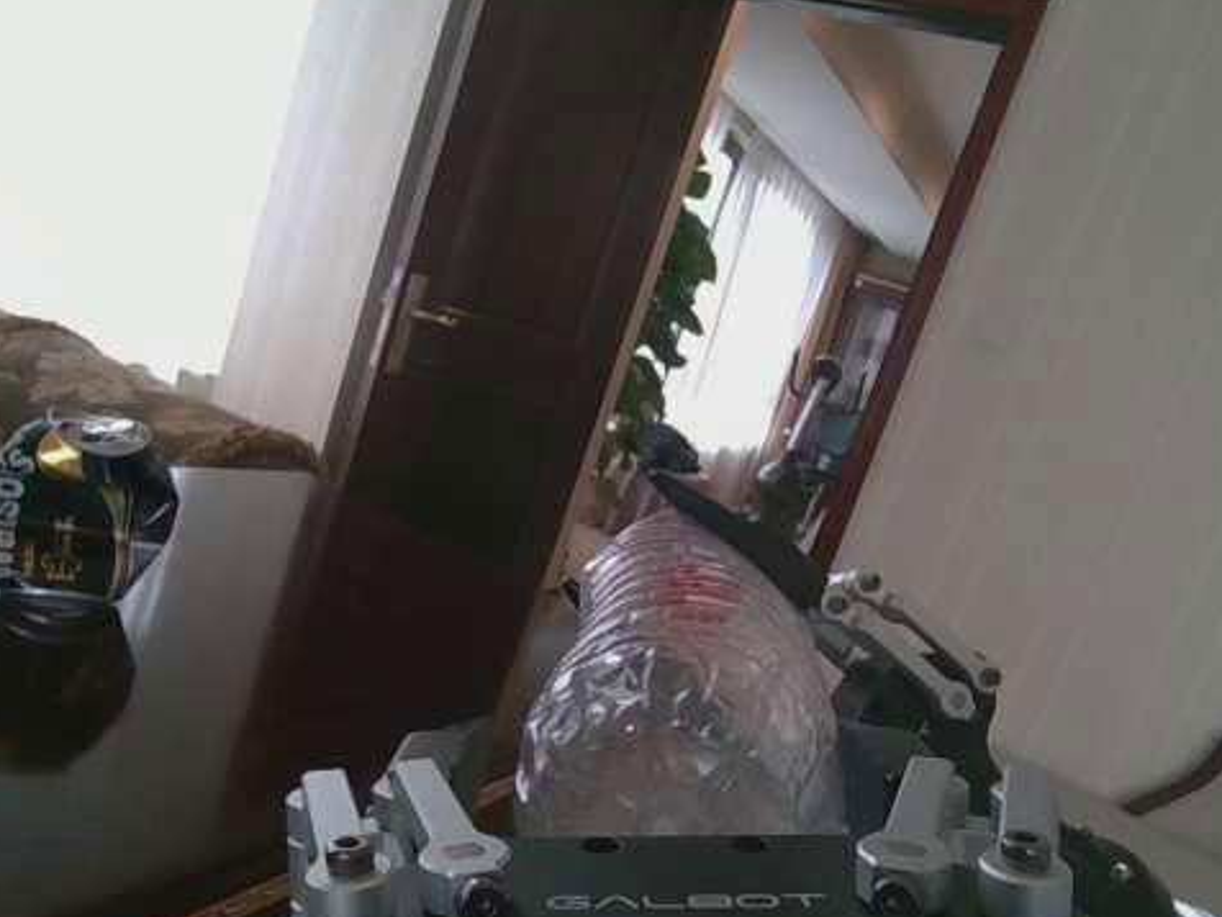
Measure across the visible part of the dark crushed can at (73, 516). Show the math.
Actual size ≈ 10.3 cm
Edge pixels: (73, 417), (73, 612)
Apparent size = 612 − 417 = 195 px
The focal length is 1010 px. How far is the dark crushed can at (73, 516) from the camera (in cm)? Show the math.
Distance from the camera = focal length × actual size / apparent size = 1010 × 10.3 / 195 = 53.3 cm
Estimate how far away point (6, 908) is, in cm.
33.9
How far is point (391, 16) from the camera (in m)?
2.27
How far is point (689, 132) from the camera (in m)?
2.74
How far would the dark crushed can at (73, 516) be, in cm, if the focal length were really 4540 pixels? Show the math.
Distance from the camera = focal length × actual size / apparent size = 4540 × 10.3 / 195 = 239.8 cm
